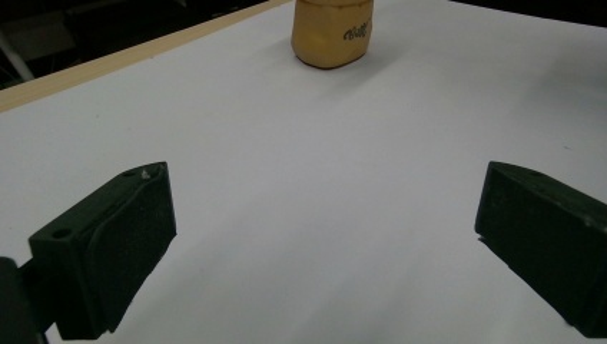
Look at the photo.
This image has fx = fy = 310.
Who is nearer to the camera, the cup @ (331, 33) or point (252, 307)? point (252, 307)
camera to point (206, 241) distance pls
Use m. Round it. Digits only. 0.17
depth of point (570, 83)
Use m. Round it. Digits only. 0.29
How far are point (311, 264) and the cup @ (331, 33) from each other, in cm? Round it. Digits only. 22
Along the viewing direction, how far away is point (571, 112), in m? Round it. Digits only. 0.26
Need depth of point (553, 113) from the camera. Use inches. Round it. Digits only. 10
